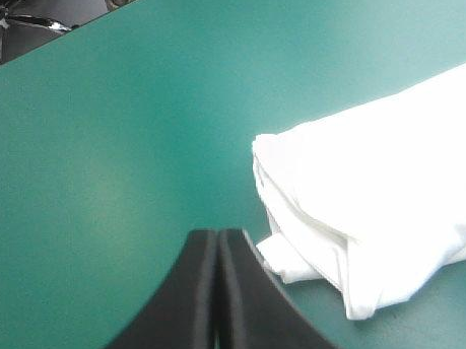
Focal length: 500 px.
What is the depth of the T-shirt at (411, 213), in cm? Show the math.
Actual size ≈ 16.7 cm
Opposite edges: (372, 101), (433, 274)
Size in pixels = √((433 - 372)² + (274 - 101)²) = 183 px
Depth = focal length · actual size / size in pixels = 500 · 16.7 / 183 = 45.6 cm
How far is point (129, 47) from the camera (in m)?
0.626
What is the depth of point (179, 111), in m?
0.560
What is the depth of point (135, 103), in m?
0.583
